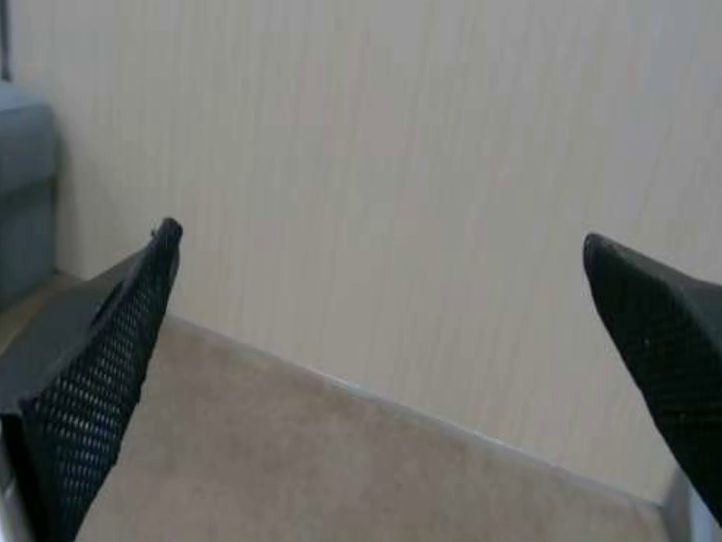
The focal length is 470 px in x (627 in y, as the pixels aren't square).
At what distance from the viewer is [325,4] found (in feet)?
2.491

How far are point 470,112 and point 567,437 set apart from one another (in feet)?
1.564

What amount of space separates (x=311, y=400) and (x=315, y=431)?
69mm

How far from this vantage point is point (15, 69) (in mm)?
869

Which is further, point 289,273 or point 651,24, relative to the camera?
point 289,273

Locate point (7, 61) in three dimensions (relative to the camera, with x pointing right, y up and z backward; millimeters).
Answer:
(-662, 293, -867)

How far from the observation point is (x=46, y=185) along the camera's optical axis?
0.886 m

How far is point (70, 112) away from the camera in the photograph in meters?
0.875

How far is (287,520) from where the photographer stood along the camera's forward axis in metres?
0.677

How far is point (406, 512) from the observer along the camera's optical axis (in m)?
0.738

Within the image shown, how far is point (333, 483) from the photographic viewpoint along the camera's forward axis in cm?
74.7

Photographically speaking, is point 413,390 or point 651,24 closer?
point 651,24

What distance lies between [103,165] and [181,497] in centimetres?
50.9

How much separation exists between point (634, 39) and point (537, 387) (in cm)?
45.2

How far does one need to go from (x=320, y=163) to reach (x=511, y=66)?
33.0 centimetres

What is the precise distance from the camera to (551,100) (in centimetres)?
74.6

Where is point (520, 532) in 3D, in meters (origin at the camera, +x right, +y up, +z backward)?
(0.247, -0.304, -0.752)

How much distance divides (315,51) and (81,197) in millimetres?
518

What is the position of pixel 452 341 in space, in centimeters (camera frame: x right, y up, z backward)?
(16.5, -9.6, -87.4)

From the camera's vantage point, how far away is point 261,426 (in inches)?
31.72
